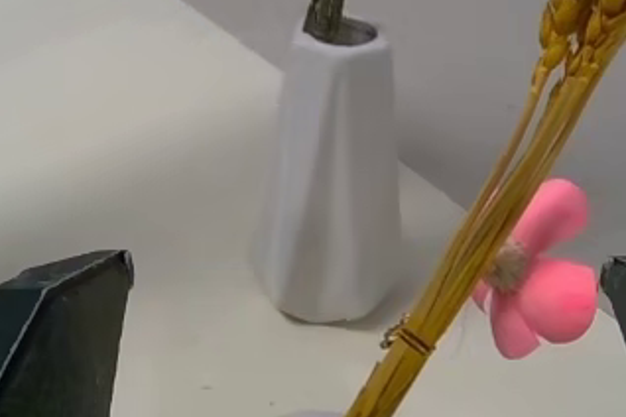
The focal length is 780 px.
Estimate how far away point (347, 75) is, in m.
0.315
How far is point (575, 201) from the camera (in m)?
0.191
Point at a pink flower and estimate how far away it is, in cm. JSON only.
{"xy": [536, 296], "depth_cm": 18.7}
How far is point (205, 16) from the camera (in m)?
0.664
